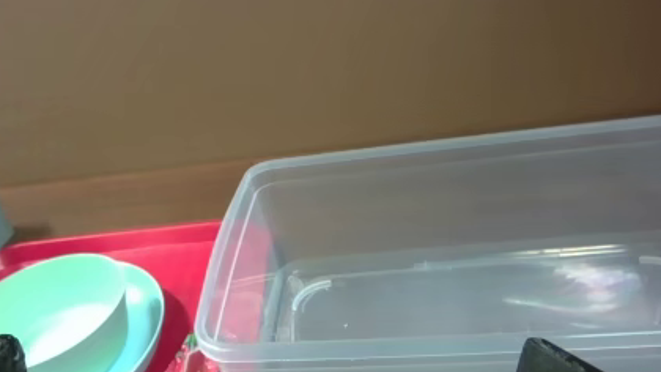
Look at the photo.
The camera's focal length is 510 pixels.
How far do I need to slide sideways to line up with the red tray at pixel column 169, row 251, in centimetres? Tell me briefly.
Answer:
9.5 cm to the left, approximately.
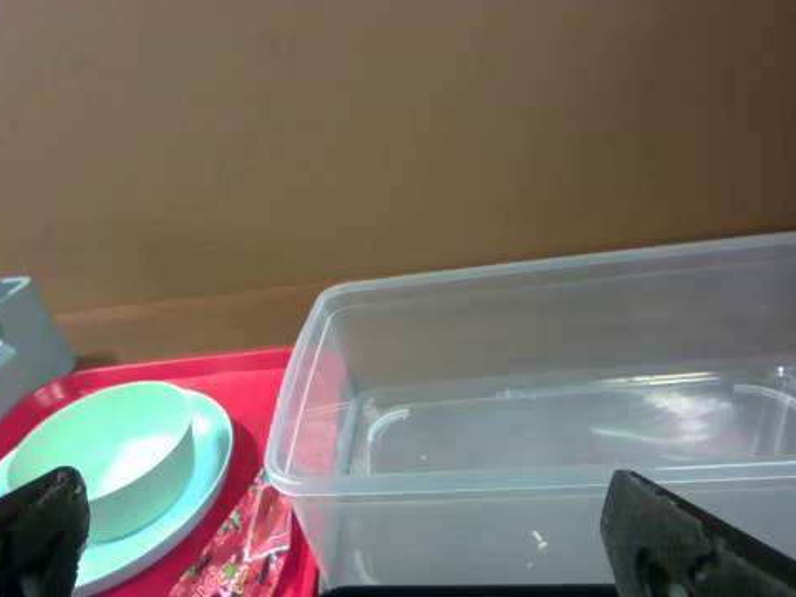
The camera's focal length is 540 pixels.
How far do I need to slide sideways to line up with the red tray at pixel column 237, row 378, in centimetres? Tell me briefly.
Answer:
9.6 cm to the left, approximately.
